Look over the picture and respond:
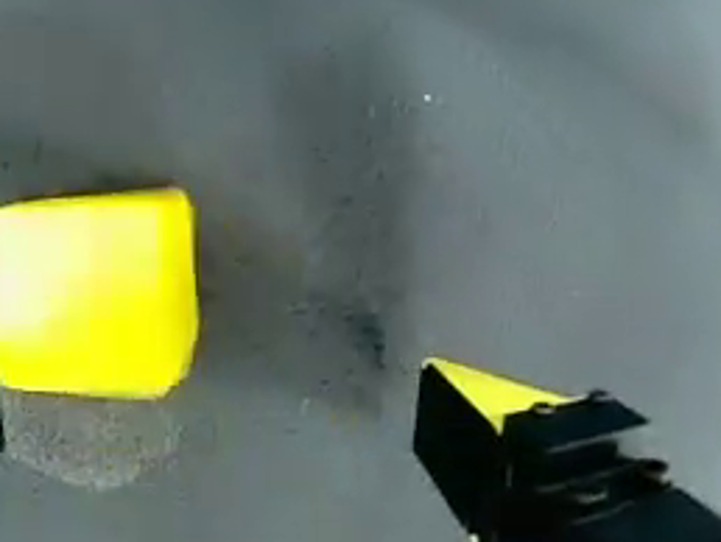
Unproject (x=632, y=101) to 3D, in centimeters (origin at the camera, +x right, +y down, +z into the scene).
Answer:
(7.1, -3.8, 13.5)

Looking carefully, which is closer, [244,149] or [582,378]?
[244,149]

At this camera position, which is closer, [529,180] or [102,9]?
[102,9]

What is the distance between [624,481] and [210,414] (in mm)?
83

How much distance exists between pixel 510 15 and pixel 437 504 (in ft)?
0.379

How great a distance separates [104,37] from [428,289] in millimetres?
86

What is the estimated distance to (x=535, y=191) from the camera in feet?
0.427

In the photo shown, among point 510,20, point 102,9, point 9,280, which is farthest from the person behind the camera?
point 510,20

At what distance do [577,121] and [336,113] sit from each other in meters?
0.059

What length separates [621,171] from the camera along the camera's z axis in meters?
0.136

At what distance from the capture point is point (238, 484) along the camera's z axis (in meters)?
0.125

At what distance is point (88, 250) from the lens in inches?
3.11

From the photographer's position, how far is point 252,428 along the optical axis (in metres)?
0.124

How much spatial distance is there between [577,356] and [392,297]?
53 mm

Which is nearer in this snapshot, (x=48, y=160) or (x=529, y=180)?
(x=48, y=160)

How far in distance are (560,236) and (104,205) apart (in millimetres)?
100

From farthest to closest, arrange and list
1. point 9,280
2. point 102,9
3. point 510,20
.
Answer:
1. point 510,20
2. point 102,9
3. point 9,280

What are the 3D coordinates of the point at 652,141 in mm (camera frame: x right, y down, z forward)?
(78, -29, 138)

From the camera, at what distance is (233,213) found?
0.114 m

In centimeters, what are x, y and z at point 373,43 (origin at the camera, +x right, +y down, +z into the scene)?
(0.4, -4.6, 11.5)

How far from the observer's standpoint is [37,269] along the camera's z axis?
78mm

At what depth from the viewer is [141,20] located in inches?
4.05

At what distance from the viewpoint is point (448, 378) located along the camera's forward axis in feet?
0.368
